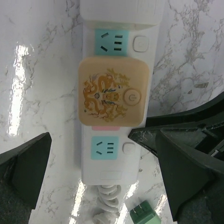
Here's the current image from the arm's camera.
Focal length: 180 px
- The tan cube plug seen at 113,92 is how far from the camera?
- I'd say 14.6 cm.
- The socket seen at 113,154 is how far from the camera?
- I'd say 24.2 cm.
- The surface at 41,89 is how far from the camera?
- I'd say 21.6 cm.
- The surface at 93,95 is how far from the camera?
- I'd say 14.6 cm.
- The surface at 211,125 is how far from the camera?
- I'd say 18.9 cm.
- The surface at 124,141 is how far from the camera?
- I'd say 23.9 cm.
